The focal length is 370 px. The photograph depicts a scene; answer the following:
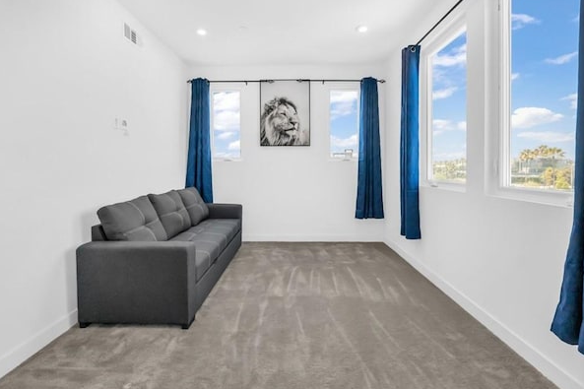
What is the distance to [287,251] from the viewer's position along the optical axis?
5213 mm

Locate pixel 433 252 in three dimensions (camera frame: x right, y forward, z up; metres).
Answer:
(1.46, 3.81, -0.60)

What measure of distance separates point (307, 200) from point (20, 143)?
418cm

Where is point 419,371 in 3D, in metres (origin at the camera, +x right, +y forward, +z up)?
(0.72, 2.09, -1.00)

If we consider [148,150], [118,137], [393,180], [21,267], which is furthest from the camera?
[393,180]

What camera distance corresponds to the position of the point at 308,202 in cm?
595

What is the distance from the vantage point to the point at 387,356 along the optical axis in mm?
2267

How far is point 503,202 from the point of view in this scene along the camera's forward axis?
2.57 meters

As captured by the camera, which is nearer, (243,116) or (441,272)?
(441,272)

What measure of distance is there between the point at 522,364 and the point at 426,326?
646mm

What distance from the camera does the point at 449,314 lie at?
116 inches

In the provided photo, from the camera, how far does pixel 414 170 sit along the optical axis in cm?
411

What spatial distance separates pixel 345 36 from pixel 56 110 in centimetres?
332

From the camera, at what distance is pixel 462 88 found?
3390 millimetres

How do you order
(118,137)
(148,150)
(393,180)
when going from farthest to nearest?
1. (393,180)
2. (148,150)
3. (118,137)

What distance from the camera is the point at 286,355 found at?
2279 millimetres

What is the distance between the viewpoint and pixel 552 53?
7.31ft

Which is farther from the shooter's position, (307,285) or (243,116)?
(243,116)

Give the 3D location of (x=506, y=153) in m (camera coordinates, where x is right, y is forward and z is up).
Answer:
(1.55, 2.68, 0.30)

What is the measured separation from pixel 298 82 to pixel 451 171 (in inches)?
120

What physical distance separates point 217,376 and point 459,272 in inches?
88.9

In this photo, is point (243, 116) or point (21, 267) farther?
point (243, 116)

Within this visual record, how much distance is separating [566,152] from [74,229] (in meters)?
3.35
